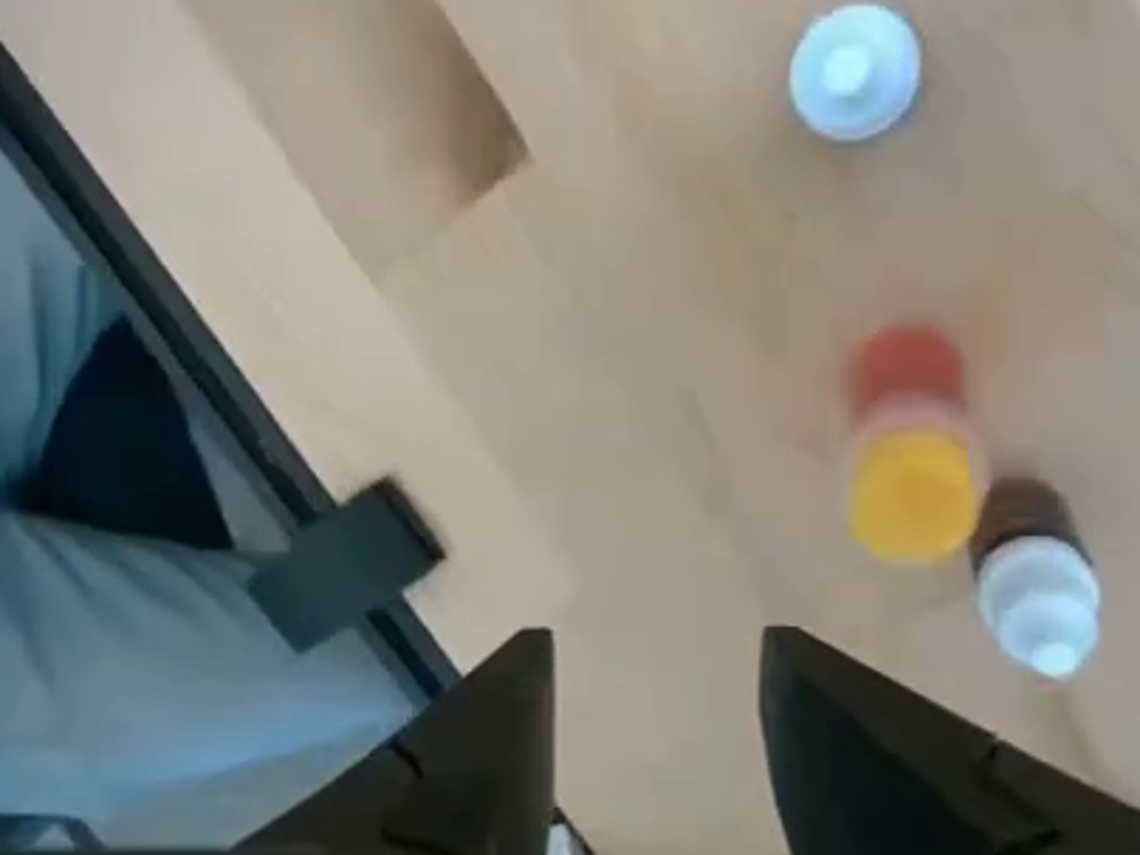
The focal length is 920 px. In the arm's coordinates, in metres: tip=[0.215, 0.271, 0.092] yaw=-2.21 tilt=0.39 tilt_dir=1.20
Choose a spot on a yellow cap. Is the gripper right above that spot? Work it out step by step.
Yellow cap: at (915, 500)
Spot straight below the gripper: (787, 415)
Offset right in the image ≈ 0.026 m
Offset up in the image ≈ 0.012 m (as if seen from straight overhead; perspective puts the point's pixel below the landing spot)
Image right, in the arm's axes = (cos(yaw), sin(yaw)) = (cos(-2.21), sin(-2.21)) = (-0.597, -0.803)
Image up, in the arm's axes = (-sin(yaw), cos(yaw)) = (0.803, -0.597)
Move = offset right × image right + offset up × image up = 0.026 × (-0.597, -0.803) + 0.012 × (0.803, -0.597) = (-0.006, -0.028) m
Target = tip + move = (0.215, 0.271) + (-0.006, -0.028) = (0.209, 0.243) m
Length of the move = √((-0.006)² + (-0.028)²) = 0.029 m
Lined up (within 0.02 m)? 0.029 ≥ 0.02, so no
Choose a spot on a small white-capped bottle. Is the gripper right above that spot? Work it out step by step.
Small white-capped bottle: at (853, 74)
Spot straight below the gripper: (787, 415)
Offset right in the image ≈ 0.009 m
Offset up in the image ≈ 0.064 m
Image right, in the arm's axes = (cos(yaw), sin(yaw)) = (cos(-2.21), sin(-2.21)) = (-0.597, -0.803)
Image up, in the arm's axes = (-sin(yaw), cos(yaw)) = (0.803, -0.597)
Move = offset right × image right + offset up × image up = 0.009 × (-0.597, -0.803) + 0.064 × (0.803, -0.597) = (0.046, -0.045) m
Target = tip + move = (0.215, 0.271) + (0.046, -0.045) = (0.261, 0.226) m
Length of the move = √(0.046² + (-0.045)²) = 0.064 m
Lined up (within 0.02 m)? 0.064 ≥ 0.02, so no
